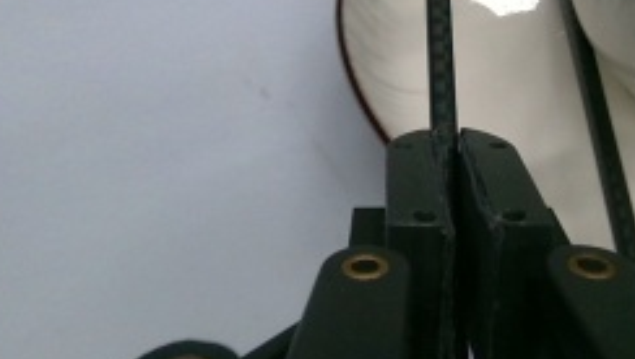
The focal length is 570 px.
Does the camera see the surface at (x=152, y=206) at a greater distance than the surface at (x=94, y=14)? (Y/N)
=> N
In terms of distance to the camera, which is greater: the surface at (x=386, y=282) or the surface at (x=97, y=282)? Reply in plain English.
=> The surface at (x=97, y=282) is more distant.
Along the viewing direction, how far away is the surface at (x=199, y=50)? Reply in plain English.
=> 19.6 centimeters, roughly.
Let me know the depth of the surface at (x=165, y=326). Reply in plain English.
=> That's 14.9 centimeters.
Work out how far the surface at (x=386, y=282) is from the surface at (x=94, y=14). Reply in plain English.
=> Roughly 17.9 centimeters in a straight line.
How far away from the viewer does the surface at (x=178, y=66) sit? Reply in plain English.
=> I'd say 19.3 centimeters.
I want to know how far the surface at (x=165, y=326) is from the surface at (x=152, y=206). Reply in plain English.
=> About 3.5 centimeters, straight-line.
